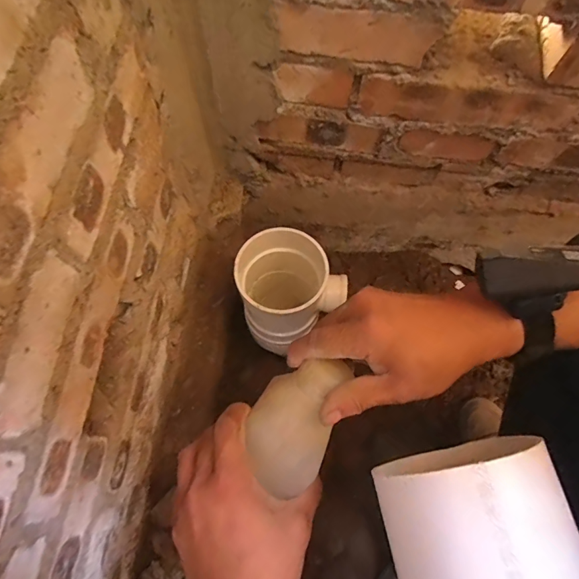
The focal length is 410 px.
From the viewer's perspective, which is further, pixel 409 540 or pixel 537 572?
pixel 409 540

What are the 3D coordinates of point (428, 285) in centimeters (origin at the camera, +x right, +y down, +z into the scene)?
(25.1, -0.8, 73.8)

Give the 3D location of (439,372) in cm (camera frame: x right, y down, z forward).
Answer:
(10.5, 5.9, 28.7)

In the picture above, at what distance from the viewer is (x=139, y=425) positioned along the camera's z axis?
1.451 feet

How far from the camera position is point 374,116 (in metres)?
0.47

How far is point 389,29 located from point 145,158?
25.6 cm

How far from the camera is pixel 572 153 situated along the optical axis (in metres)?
0.50

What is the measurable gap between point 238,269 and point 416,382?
29.5 cm

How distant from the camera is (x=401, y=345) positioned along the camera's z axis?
28.2 centimetres

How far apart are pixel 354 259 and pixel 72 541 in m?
0.58

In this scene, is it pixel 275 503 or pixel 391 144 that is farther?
pixel 391 144

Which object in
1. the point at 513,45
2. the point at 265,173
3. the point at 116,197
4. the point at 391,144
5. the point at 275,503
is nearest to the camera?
the point at 275,503

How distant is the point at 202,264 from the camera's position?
62.1cm

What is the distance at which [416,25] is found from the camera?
372 millimetres

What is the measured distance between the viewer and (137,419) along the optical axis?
440mm

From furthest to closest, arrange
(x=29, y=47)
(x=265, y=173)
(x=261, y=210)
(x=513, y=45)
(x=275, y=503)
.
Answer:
(x=261, y=210) > (x=265, y=173) > (x=513, y=45) > (x=275, y=503) > (x=29, y=47)

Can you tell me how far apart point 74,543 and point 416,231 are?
1.977 feet

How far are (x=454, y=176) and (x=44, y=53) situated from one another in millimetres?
496

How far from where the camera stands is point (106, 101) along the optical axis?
29.6 centimetres

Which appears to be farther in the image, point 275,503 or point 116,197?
point 116,197

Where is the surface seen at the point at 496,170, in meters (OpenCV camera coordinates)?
(0.275, -0.158, 0.544)

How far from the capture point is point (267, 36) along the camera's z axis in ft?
1.31

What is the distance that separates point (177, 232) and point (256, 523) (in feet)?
1.12
